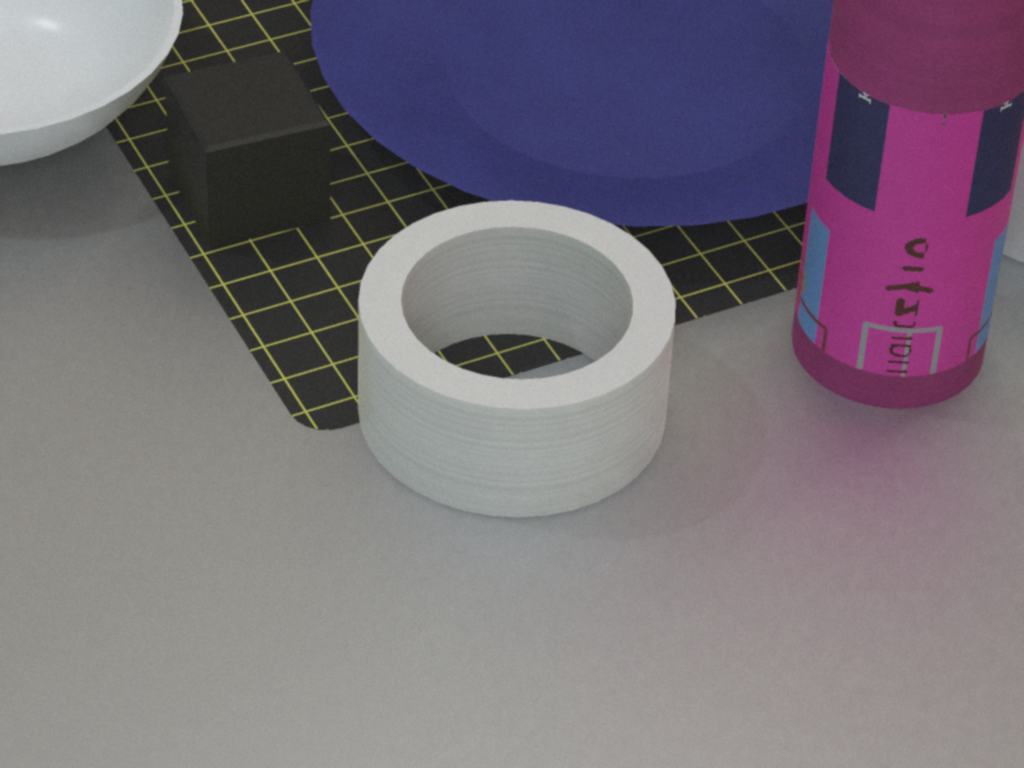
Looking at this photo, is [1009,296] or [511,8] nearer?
[1009,296]

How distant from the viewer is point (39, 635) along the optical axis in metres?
0.993

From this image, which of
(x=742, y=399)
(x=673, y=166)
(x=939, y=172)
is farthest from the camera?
(x=673, y=166)

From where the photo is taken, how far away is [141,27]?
119.0 centimetres

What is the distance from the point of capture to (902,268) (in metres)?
1.042

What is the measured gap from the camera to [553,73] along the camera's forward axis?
3.965 feet

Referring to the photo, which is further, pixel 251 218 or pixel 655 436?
pixel 251 218

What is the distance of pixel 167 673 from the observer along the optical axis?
98.3 centimetres

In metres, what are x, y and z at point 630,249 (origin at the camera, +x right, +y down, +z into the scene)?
(0.040, -0.045, 1.065)

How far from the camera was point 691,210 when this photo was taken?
3.700 feet

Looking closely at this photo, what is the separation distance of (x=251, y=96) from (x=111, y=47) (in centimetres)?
9.8

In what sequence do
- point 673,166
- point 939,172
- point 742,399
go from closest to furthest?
point 939,172 < point 742,399 < point 673,166

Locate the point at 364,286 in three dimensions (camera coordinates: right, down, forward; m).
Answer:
(-0.048, -0.032, 1.046)

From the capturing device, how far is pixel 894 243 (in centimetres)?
103.6

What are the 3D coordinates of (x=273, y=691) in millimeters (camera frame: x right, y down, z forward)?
(-73, 94, 979)

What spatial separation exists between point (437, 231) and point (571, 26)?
0.190 m

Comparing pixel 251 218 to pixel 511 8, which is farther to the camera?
pixel 511 8

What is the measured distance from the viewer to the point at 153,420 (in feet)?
3.498

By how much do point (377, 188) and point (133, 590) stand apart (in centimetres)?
21.6

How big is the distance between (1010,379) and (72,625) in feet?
1.092

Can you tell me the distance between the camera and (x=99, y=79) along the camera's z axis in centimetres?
119.2

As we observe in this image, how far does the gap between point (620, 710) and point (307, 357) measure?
0.188m

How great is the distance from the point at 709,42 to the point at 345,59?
5.68 inches
